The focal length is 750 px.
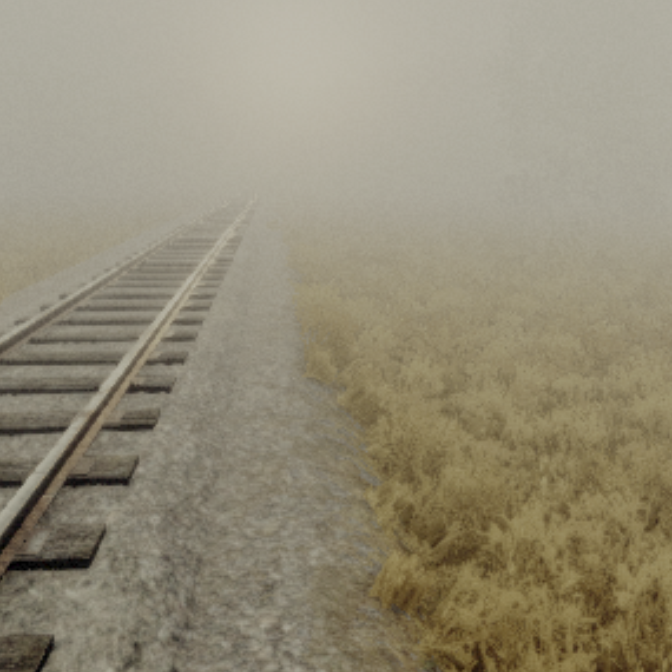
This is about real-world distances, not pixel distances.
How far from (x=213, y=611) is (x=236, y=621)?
0.51 ft

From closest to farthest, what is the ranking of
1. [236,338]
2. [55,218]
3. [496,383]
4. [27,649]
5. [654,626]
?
[27,649]
[654,626]
[496,383]
[236,338]
[55,218]

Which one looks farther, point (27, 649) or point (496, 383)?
point (496, 383)

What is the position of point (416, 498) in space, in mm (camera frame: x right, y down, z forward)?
(614, 1165, 6038)

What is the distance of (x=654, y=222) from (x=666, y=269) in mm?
19958

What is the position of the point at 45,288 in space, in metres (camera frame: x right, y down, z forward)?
(-5.49, -0.99, 14.55)

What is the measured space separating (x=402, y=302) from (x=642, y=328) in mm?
3894

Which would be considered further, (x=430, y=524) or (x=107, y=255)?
(x=107, y=255)

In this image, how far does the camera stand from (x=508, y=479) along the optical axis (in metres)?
7.18

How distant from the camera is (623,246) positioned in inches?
1004

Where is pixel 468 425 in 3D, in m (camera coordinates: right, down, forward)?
(1.41, 0.88, 8.33)

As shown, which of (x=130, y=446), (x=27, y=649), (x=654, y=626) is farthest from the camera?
(x=130, y=446)

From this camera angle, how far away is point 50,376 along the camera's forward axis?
8079 millimetres

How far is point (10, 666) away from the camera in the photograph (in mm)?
3532

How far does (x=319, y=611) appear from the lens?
14.3 feet

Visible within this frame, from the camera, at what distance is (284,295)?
14.3m

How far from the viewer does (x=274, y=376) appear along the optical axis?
879 centimetres

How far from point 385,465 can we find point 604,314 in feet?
24.7

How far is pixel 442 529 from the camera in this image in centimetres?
602

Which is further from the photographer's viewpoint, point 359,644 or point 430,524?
point 430,524

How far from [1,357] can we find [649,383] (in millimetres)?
7123
